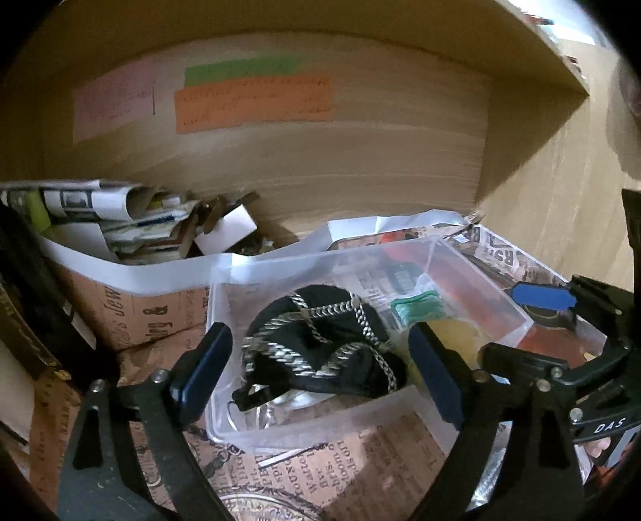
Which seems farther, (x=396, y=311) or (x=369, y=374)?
(x=396, y=311)

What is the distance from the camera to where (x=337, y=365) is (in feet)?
0.442

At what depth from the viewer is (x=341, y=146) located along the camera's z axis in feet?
1.050

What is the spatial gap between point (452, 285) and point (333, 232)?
199mm

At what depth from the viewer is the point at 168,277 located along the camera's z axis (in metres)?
0.179

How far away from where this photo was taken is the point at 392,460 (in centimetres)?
13.5

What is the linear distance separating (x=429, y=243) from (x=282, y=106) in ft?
0.829

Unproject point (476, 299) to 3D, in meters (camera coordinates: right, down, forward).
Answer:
(0.162, 0.042, 0.218)

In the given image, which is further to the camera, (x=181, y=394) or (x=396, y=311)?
(x=396, y=311)

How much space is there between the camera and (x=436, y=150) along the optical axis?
35.5cm

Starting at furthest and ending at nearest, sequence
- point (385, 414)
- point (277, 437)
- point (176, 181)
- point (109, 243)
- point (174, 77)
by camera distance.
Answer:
point (176, 181) > point (174, 77) > point (109, 243) > point (385, 414) > point (277, 437)

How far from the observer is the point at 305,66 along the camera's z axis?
24.3cm

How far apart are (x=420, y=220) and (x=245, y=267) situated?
1.078 feet

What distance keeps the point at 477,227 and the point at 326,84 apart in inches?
15.46

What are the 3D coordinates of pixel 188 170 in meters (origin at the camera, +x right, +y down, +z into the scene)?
(-0.175, -0.119, 0.279)

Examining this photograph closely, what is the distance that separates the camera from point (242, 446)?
0.120 m

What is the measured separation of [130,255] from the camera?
0.627 feet
